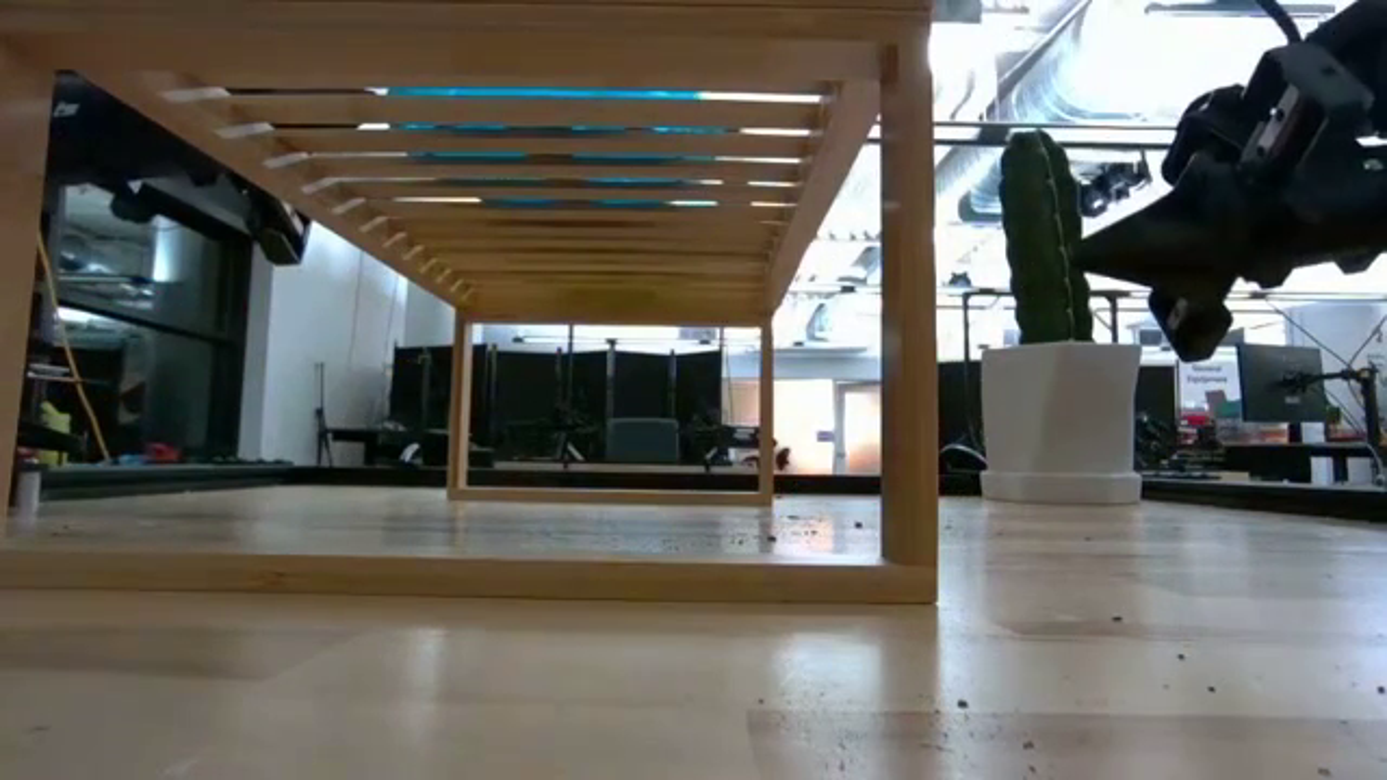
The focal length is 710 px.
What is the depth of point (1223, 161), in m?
0.408
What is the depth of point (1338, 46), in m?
0.387
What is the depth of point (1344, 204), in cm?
35.7
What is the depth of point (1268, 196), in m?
0.354
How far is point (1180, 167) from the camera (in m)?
0.438
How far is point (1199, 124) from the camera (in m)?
0.411
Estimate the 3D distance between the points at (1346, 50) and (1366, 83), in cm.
2.2
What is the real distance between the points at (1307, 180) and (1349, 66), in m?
0.121
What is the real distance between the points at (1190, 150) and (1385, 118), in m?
0.086
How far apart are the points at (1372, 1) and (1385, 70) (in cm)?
3.7
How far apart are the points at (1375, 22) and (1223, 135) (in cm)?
8.0
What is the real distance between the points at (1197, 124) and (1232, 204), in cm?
8.7
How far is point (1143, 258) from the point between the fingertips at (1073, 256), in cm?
3.4
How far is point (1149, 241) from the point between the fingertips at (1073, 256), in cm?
3.7
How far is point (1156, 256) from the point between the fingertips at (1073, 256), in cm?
4.0
